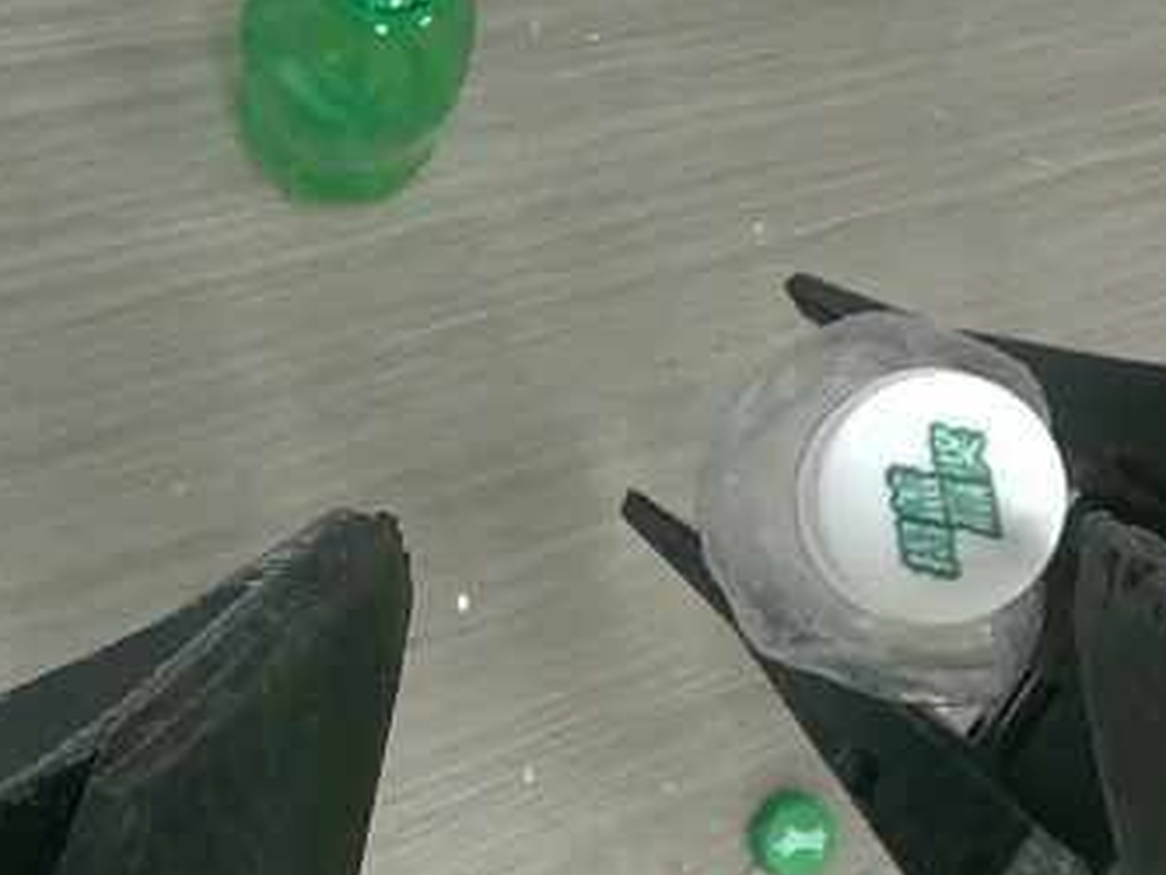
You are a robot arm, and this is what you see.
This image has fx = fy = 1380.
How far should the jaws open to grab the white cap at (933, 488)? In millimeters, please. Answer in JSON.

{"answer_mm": 30}

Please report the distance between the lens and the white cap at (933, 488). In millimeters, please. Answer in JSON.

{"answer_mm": 156}

